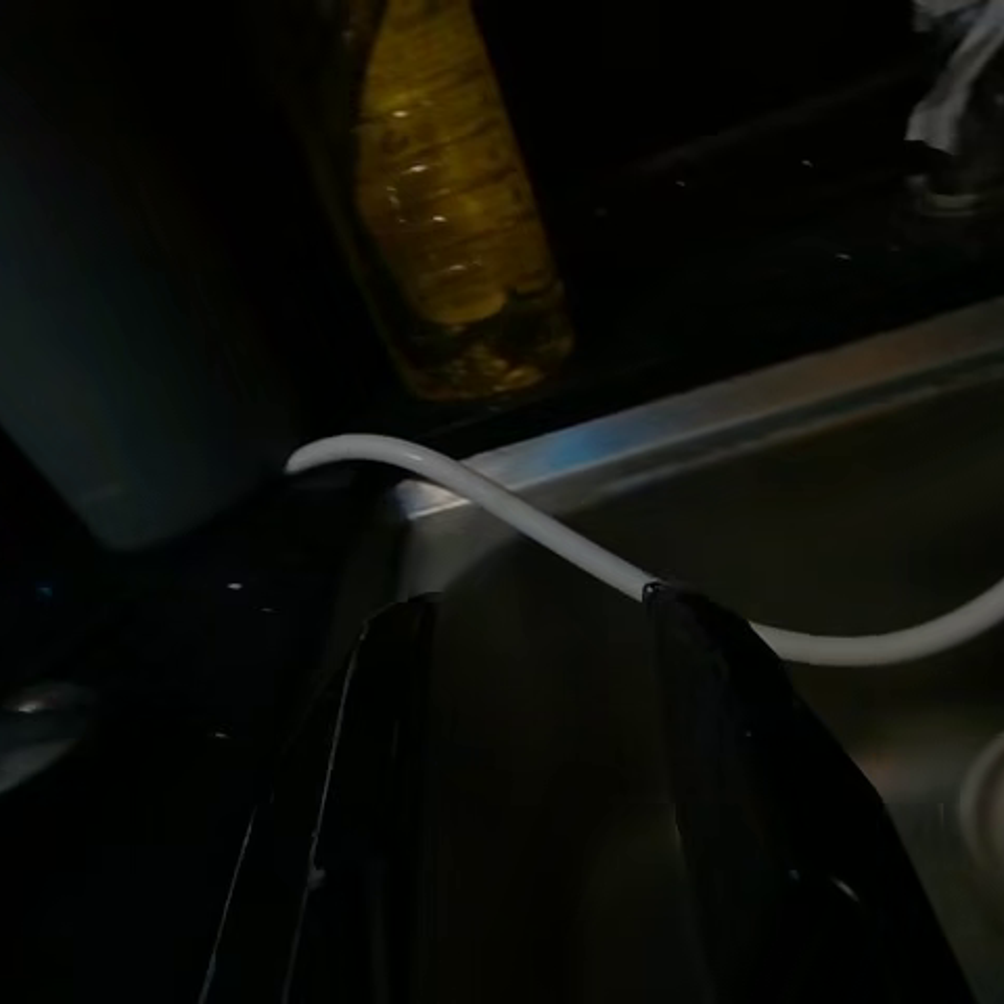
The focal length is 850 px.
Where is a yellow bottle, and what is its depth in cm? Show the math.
Pixel: (444, 203)
Opposite edges: (362, 220), (526, 173)
Size in the image = √((526 − 362)² + (220 − 173)²) = 171 px
Physical size ≈ 7.0 cm
Distance from the camera = focal length × physical size / size in the image = 850 × 7.0 / 171 = 34.8 cm
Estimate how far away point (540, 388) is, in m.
0.348
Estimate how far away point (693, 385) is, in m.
0.322
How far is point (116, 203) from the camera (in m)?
0.295
